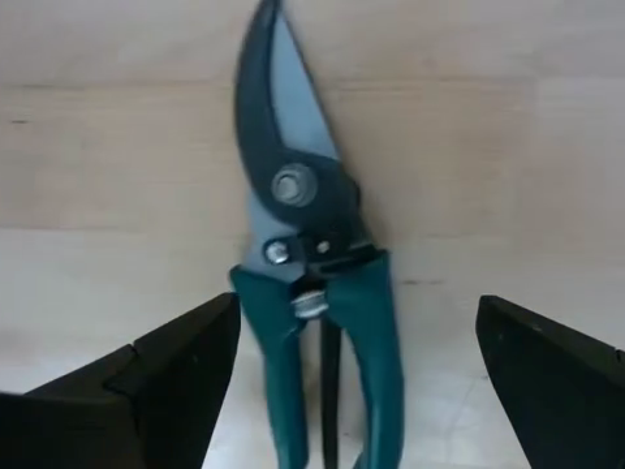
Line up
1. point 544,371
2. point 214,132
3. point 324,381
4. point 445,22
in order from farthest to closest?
point 324,381, point 214,132, point 445,22, point 544,371

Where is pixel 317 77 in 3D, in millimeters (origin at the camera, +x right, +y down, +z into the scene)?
(1, -42, 112)

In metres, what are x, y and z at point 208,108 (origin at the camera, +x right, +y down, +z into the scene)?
(-0.029, -0.036, 0.120)

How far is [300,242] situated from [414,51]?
5.8 cm

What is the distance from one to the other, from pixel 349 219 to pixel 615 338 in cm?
9.2

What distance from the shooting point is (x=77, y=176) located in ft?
0.446

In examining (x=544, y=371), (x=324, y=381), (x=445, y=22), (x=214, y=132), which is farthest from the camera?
(x=324, y=381)

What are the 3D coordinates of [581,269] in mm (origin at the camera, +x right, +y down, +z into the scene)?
(79, 10, 121)

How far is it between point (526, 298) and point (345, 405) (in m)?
0.075

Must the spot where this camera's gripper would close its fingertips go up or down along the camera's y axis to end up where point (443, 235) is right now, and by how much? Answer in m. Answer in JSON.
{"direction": "up", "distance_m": 0.020}

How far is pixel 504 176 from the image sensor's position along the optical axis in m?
0.114

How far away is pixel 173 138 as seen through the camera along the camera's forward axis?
0.126 meters

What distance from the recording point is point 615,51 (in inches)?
3.87

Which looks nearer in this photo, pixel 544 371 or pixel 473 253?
pixel 544 371

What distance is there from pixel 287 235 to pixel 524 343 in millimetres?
66

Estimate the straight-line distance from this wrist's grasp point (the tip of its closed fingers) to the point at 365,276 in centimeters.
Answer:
1.5

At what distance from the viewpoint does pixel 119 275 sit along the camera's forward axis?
15.0cm

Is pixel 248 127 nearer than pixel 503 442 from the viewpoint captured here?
Yes

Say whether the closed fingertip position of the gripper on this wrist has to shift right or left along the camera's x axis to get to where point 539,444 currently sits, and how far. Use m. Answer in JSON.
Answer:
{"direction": "right", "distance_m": 0.032}

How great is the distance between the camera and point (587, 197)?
0.370 ft

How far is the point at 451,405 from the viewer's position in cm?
14.9

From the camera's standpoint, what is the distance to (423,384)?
14.7 centimetres

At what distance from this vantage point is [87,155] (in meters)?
0.132

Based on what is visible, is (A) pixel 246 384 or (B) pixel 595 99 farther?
(A) pixel 246 384

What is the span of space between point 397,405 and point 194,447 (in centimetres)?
7.5

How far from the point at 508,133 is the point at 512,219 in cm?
2.5

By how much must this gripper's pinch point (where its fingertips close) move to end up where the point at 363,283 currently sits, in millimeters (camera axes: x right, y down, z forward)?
(3, -6, 12)
